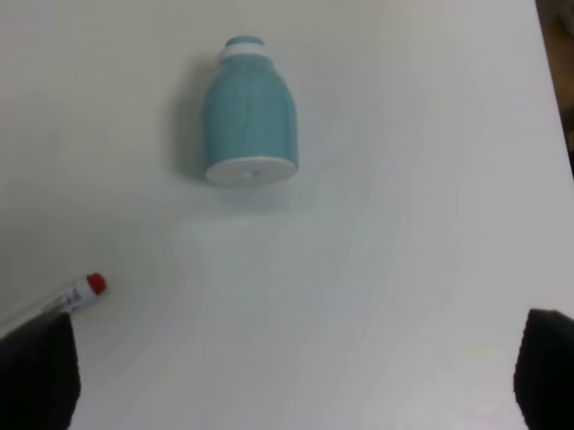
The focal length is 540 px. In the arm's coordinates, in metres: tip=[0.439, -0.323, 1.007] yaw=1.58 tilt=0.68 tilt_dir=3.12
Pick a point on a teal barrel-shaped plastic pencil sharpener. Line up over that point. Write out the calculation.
Teal barrel-shaped plastic pencil sharpener: pixel (249, 111)
Spot straight below the gripper: (270, 367)
Error right in the picture ≈ -0.015 m
Error up in the picture ≈ 0.142 m
Picture right, in the arm's axes = (cos(yaw), sin(yaw)) = (cos(1.58), sin(1.58)) = (-0.009, 1.000)
Picture up, in the arm's axes = (-sin(yaw), cos(yaw)) = (-1.000, -0.009)
Move = error right × picture right + error up × picture up = -0.015 × (-0.009, 1.000) + 0.142 × (-1.000, -0.009) = (-0.142, -0.016) m
New position = tip + move = (0.439, -0.323) + (-0.142, -0.016) = (0.297, -0.339) m
Length of the move = √((-0.142)² + (-0.016)²) = 0.143 m
Lined up before moving (within 0.02 m)? 0.143 ≥ 0.02, so no
